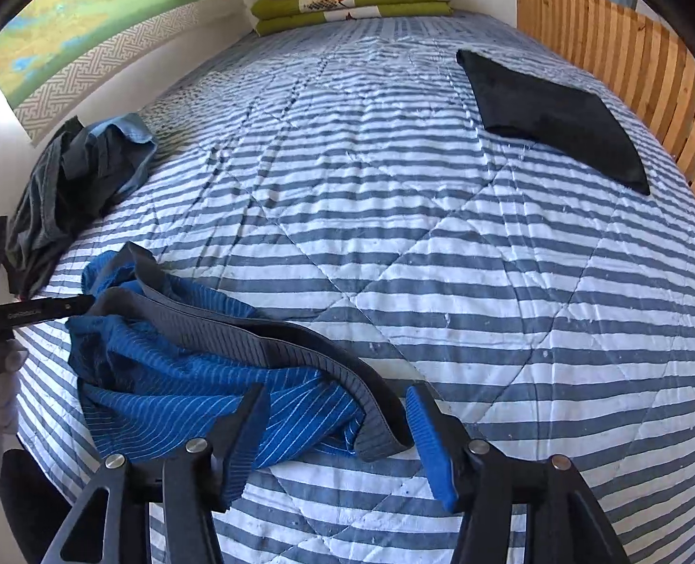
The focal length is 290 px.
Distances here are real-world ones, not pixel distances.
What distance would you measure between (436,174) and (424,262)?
93 mm

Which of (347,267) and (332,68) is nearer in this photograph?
(347,267)

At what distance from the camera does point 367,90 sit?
0.341m

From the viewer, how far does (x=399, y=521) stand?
0.372 feet

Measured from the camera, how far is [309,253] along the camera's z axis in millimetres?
212

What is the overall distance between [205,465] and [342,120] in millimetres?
342

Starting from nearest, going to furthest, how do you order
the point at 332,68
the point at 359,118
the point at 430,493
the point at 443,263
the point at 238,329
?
1. the point at 430,493
2. the point at 238,329
3. the point at 443,263
4. the point at 359,118
5. the point at 332,68

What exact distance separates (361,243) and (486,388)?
126mm

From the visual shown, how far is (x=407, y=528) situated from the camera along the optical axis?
0.362 ft

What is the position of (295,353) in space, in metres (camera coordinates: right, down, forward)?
(-0.028, 0.038, 0.152)

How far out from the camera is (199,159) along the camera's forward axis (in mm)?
336

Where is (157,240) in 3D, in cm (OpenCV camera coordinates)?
(-20.4, -5.0, 26.9)

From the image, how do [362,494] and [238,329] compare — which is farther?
[238,329]

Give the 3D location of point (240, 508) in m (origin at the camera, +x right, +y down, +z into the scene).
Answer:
(-0.063, 0.133, 0.127)

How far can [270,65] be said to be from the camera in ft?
1.735

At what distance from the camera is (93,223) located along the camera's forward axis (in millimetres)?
351

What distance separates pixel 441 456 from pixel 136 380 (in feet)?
0.697

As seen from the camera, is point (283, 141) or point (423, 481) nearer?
point (423, 481)

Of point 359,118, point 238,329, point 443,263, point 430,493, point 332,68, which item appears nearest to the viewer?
point 430,493

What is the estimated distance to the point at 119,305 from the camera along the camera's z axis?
0.618 feet

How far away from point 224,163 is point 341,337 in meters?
0.264

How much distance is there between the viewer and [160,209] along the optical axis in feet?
0.988

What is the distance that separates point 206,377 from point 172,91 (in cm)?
108.9
